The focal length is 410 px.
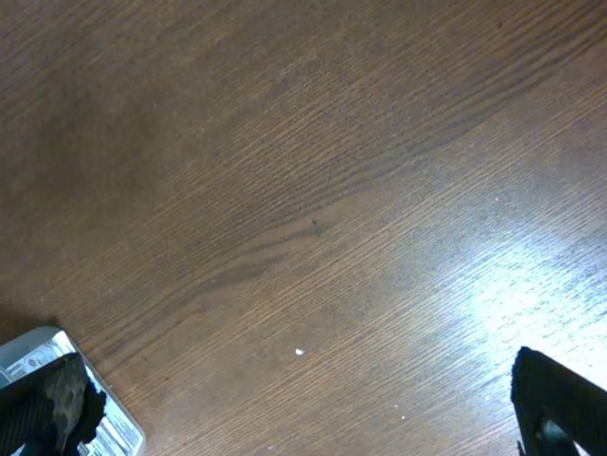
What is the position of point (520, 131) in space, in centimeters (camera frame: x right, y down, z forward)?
(13.6, -6.1, 26.2)

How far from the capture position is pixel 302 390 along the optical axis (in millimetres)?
279

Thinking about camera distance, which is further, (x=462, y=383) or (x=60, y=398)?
(x=462, y=383)

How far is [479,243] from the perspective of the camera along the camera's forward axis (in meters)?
0.271

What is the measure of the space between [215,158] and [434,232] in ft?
0.485

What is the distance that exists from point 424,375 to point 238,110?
0.700 ft

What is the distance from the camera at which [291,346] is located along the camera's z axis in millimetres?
275

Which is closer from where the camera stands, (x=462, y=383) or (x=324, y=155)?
(x=324, y=155)

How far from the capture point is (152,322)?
269 millimetres

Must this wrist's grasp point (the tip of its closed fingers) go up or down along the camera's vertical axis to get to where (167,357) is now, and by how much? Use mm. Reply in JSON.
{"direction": "down", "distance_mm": 53}

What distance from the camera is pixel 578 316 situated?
0.919 feet

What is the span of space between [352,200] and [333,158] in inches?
1.15

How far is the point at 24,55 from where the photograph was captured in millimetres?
244

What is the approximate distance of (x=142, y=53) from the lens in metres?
0.247

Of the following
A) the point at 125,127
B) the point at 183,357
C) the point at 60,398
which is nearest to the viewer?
the point at 60,398

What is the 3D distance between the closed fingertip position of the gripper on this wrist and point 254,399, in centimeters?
20.4

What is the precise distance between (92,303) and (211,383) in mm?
96

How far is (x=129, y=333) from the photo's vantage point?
0.269m

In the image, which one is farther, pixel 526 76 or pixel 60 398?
pixel 526 76

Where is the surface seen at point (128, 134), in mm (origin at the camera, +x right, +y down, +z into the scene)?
(-110, -59, 253)

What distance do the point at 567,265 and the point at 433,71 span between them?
6.04 inches

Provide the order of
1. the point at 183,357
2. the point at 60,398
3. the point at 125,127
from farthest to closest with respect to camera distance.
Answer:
the point at 183,357 > the point at 125,127 > the point at 60,398

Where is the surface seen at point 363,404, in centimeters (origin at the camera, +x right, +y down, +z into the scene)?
(4.1, 12.1, 28.2)

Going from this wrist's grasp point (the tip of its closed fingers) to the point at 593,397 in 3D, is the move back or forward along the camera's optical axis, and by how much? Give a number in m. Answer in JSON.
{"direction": "back", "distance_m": 0.022}

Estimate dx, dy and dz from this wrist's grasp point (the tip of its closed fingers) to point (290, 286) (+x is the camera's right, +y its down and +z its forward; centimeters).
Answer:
(-0.4, 0.4, 17.5)

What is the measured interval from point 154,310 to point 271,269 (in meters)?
0.082

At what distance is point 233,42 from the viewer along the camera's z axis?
249 mm
